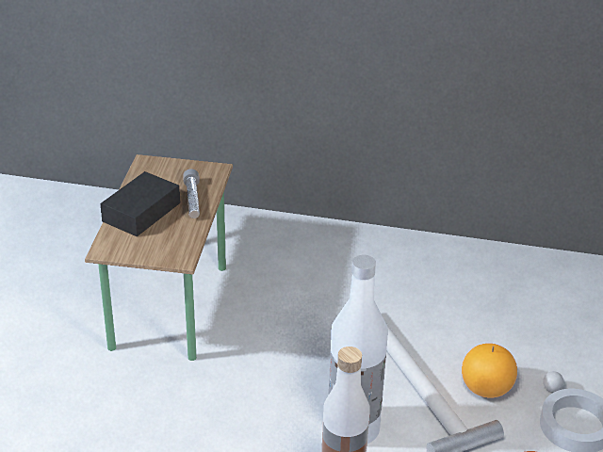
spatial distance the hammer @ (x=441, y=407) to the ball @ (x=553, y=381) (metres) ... 0.18
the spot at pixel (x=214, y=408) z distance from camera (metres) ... 1.66
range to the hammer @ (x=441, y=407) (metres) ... 1.63
